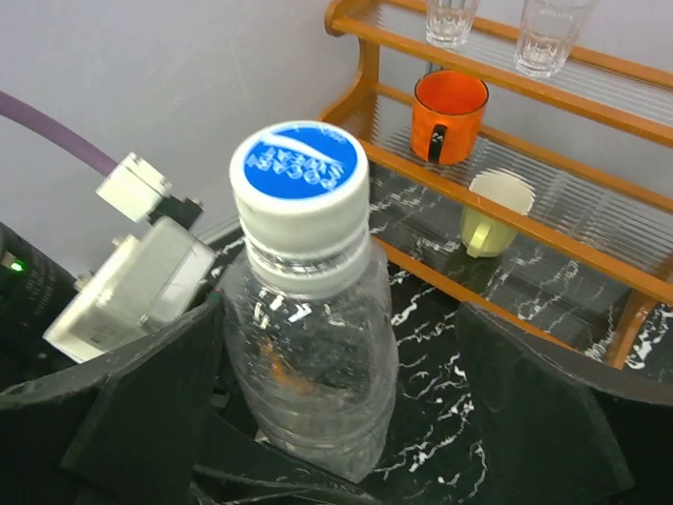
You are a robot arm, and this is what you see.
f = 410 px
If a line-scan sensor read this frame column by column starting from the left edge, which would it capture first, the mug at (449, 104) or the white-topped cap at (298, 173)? the white-topped cap
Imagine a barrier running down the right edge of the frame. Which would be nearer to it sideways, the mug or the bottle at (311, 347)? the mug
